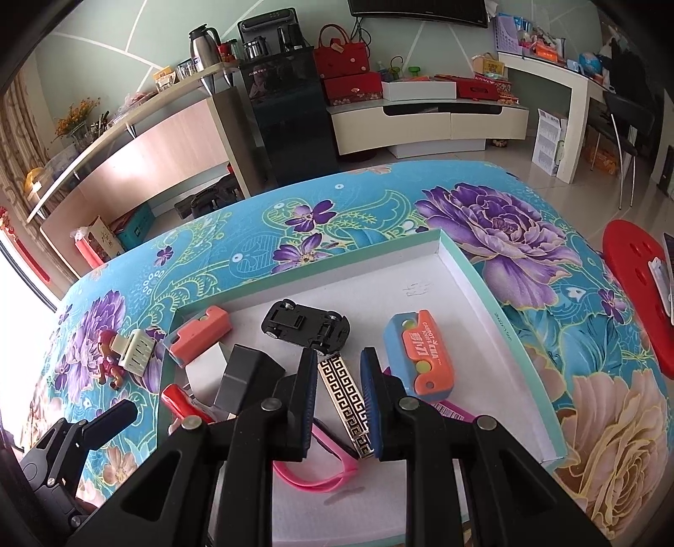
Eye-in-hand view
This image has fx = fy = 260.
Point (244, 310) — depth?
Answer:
25.4 centimetres
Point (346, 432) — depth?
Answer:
16.4 centimetres
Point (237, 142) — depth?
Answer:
89.1 centimetres
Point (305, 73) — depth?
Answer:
80.9 centimetres
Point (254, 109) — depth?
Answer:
90.4 centimetres
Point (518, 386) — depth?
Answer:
15.0 centimetres
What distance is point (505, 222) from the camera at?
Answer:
25.9 centimetres
